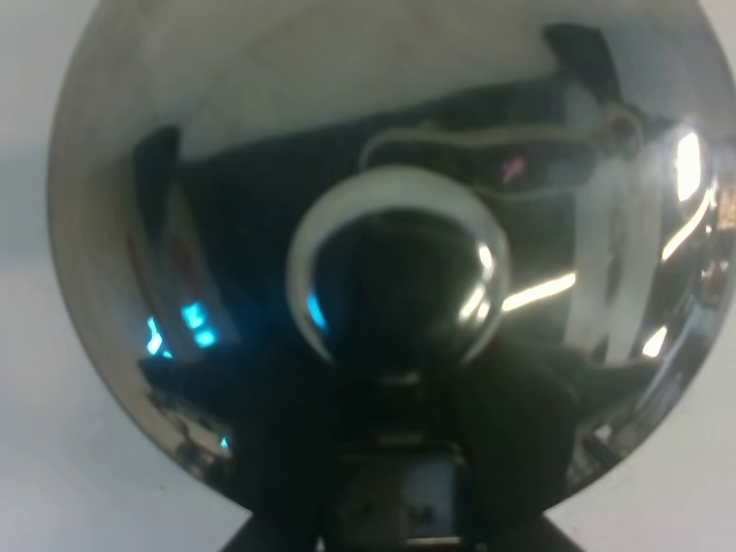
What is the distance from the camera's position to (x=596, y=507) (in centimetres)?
21.4

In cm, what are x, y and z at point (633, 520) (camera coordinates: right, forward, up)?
(8.0, 21.3, -7.5)

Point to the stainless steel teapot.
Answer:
[391, 230]

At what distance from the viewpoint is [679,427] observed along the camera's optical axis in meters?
0.209

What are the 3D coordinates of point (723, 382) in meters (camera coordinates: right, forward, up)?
(0.104, 0.205, -0.032)

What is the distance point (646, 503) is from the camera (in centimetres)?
21.3

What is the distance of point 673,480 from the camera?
211mm

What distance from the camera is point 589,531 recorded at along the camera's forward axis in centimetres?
21.5

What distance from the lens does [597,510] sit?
21.4 cm

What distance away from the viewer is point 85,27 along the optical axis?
8.06 inches

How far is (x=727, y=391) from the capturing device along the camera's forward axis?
20.5cm
